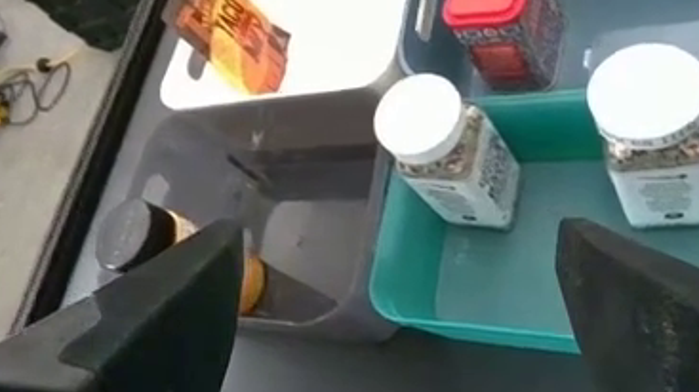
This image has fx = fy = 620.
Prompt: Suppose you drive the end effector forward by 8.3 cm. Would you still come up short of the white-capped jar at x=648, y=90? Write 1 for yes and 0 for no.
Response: 1

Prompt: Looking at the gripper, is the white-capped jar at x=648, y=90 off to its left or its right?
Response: Right.

